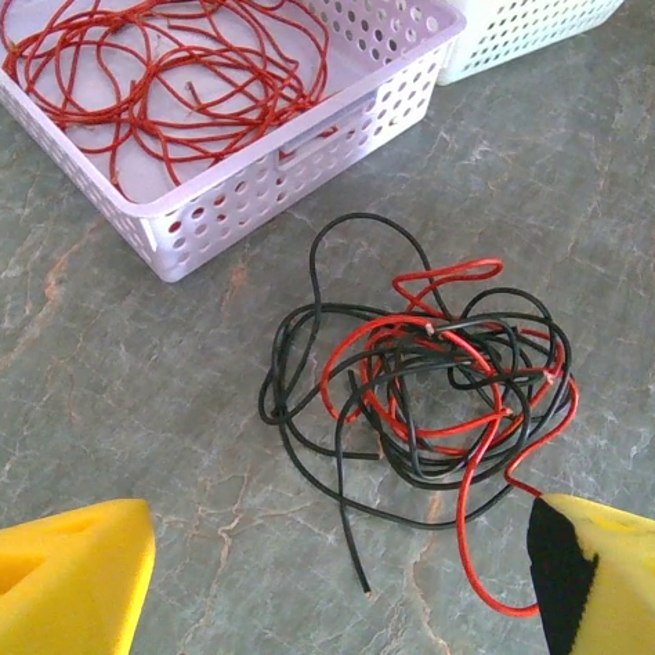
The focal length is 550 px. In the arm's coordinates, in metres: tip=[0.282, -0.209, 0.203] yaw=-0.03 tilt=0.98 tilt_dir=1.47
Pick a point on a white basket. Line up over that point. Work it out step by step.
White basket: at (513, 25)
Going straight down, the gripper lands at: (300, 596)
Gap right in the picture ≈ 0.145 m
Gap up in the picture ≈ 0.366 m
Picture right, in the arm's axes = (cos(yaw), sin(yaw)) = (cos(-0.03), sin(-0.03)) = (1.000, -0.030)
Picture up, in the arm's axes = (-sin(yaw), cos(yaw)) = (0.030, 1.000)
Move = gap right × picture right + gap up × picture up = 0.145 × (1.000, -0.030) + 0.366 × (0.030, 1.000) = (0.156, 0.362) m
Target = tip + move = (0.282, -0.209) + (0.156, 0.362) = (0.438, 0.153) m
Length of the move = √(0.156² + 0.362²) = 0.394 m
Lined up before moving (within 0.02 m)? 0.394 ≥ 0.02, so no
